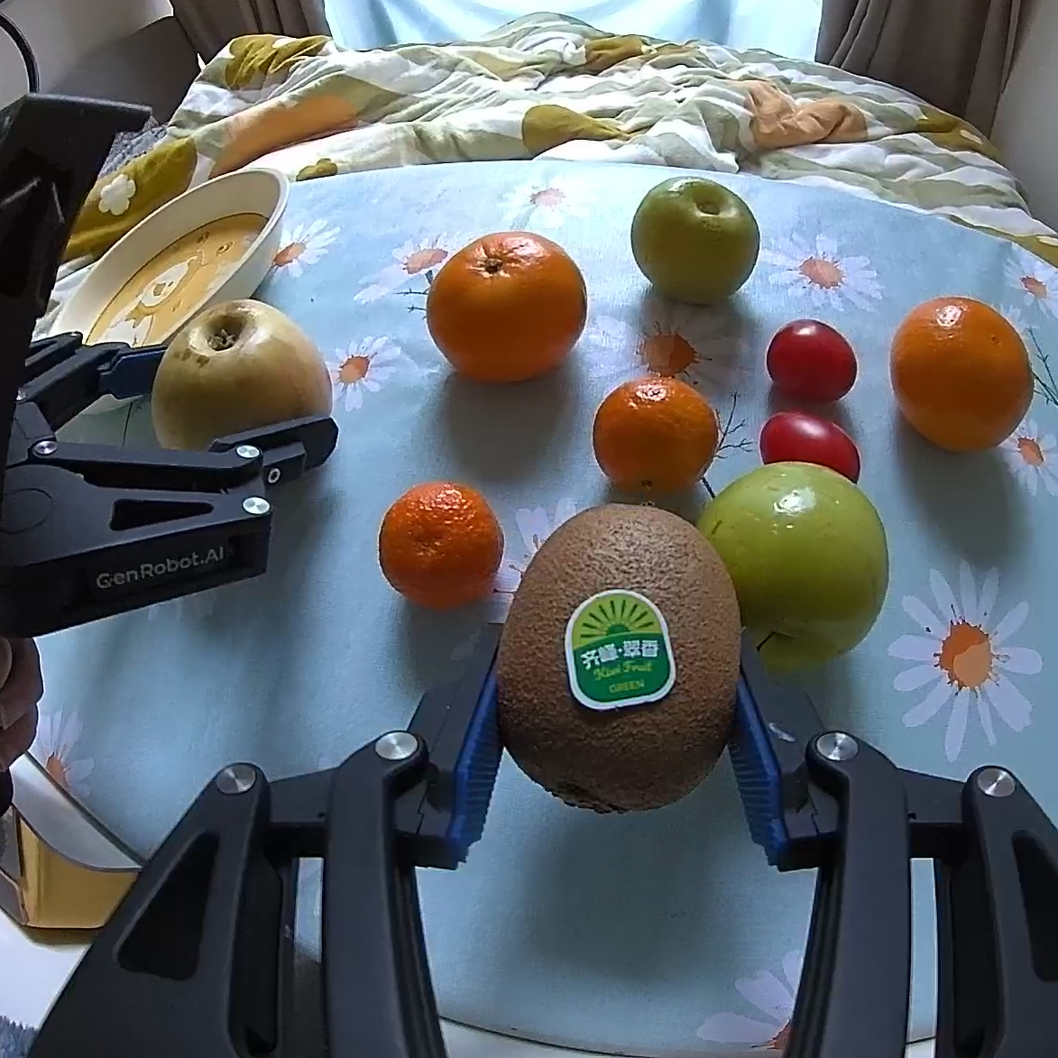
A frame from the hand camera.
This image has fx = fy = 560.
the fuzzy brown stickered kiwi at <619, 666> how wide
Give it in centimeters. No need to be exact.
4 cm

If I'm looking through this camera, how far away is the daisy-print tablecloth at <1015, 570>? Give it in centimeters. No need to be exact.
16 cm

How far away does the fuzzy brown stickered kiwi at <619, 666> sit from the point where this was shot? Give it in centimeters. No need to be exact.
9 cm

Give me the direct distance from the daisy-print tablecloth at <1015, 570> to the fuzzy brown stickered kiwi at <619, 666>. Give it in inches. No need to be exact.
6 in

